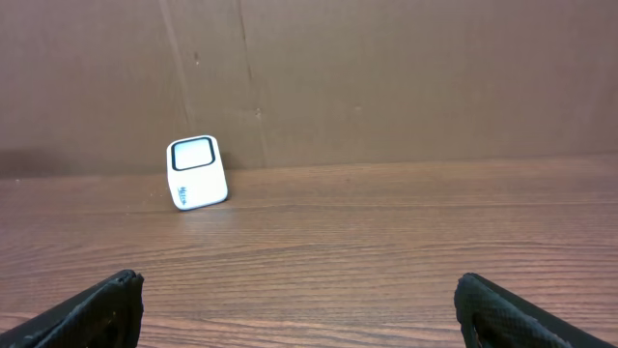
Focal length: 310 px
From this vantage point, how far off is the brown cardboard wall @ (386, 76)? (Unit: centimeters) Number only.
55.2
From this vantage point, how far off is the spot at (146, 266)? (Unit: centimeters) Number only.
40.4
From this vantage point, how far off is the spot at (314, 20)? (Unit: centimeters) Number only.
52.8
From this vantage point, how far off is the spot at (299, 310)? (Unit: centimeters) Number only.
31.6
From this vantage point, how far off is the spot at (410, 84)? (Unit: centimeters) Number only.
55.2
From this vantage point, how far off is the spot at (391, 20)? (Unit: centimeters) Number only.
51.2
